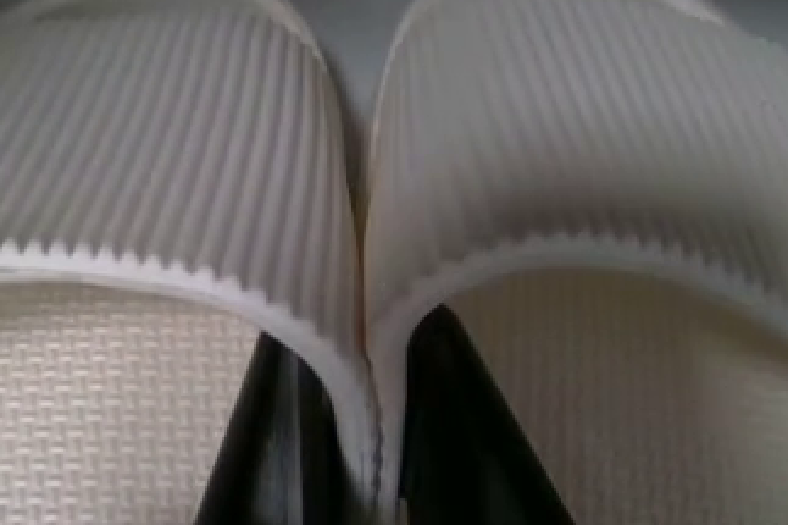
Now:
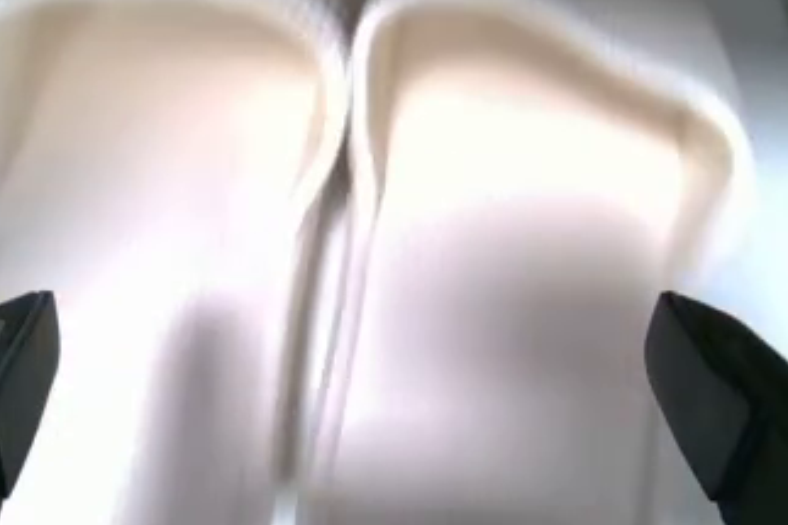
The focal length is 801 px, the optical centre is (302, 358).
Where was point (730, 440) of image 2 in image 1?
on the gripper
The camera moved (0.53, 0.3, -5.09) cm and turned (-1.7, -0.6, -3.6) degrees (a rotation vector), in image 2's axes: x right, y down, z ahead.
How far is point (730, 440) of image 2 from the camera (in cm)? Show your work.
Match in image 1: it moves with the camera, so can't triangulate
Depth by eye ≈ 10.2 cm
